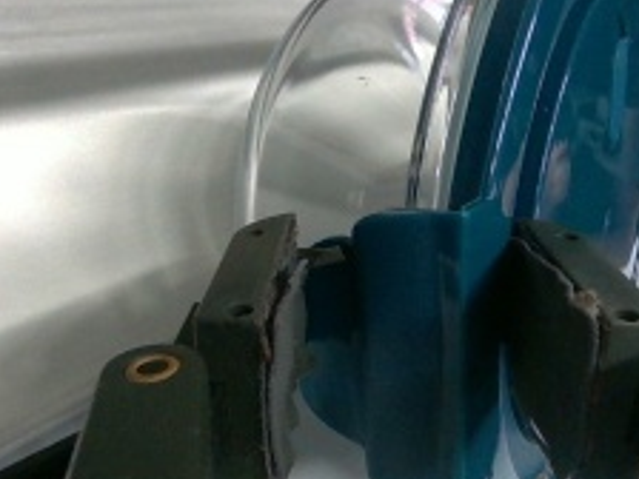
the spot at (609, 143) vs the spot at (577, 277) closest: The spot at (577, 277)
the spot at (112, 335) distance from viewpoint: 14.9 cm
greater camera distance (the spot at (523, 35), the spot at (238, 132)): The spot at (238, 132)
